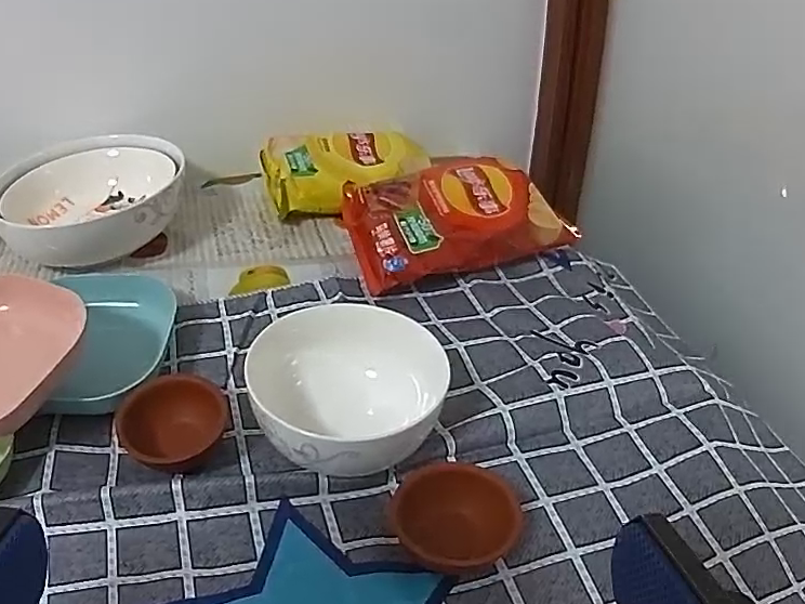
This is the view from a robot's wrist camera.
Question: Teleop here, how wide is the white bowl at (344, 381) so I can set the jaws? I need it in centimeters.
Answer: 11.9 centimeters

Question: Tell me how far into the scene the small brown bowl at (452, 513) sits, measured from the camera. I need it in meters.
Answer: 0.364 meters

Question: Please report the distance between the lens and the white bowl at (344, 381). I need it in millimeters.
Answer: 440 millimeters

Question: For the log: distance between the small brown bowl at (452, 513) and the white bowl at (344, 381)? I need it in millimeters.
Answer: 119 millimeters

